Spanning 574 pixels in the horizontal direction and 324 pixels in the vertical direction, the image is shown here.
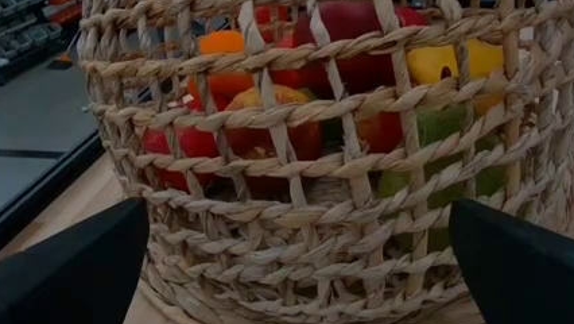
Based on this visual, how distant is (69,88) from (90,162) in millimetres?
3548

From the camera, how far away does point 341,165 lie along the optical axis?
0.18 m

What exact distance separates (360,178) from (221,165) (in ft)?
0.20

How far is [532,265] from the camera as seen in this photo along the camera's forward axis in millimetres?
82

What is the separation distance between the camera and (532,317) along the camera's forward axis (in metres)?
0.08

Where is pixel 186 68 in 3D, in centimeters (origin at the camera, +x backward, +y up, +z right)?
(-18.2, 4.0, -4.3)

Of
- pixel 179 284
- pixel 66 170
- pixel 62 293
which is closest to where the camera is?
pixel 62 293

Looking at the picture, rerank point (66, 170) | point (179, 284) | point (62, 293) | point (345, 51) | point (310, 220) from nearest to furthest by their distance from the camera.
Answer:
point (62, 293)
point (345, 51)
point (310, 220)
point (179, 284)
point (66, 170)

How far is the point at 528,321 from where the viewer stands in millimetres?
85

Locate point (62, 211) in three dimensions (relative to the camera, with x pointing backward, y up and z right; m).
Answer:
(-0.404, -0.046, -0.212)

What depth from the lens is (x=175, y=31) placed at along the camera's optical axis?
0.20 meters

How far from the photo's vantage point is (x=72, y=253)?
0.240 feet

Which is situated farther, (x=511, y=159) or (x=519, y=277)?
(x=511, y=159)

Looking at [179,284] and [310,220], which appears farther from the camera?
[179,284]

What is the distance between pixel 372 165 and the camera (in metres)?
0.18

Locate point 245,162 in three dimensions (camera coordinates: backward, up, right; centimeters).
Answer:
(-19.2, 0.0, -1.8)

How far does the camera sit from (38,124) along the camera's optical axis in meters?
3.04

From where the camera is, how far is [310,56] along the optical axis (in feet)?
0.55

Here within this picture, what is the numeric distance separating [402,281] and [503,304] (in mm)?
123

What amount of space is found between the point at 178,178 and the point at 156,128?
3.0 cm

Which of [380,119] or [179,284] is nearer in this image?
[380,119]

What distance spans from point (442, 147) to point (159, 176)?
13.6 cm

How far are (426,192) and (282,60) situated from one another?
0.08 metres
